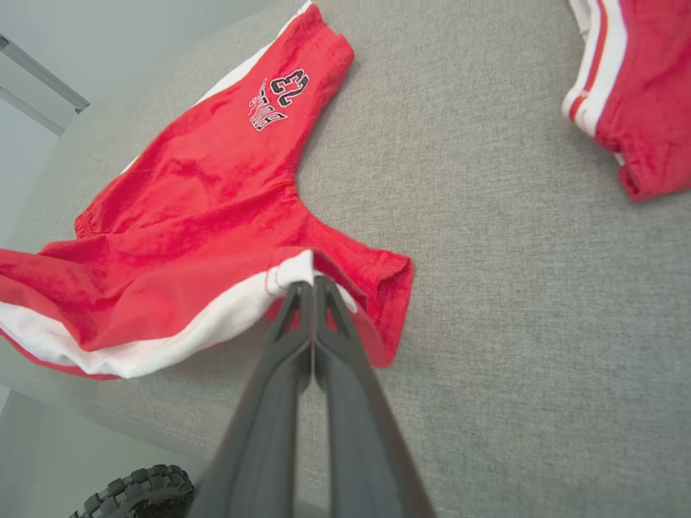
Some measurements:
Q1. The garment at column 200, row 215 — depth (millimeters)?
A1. That's 248 mm.

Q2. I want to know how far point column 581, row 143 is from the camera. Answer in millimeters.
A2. 180 mm or so.

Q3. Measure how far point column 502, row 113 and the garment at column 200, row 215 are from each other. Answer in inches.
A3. 7.9 in or so.

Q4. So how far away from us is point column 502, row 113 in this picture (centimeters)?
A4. Estimated at 20.2 cm.

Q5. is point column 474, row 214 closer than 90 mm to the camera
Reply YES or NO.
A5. NO

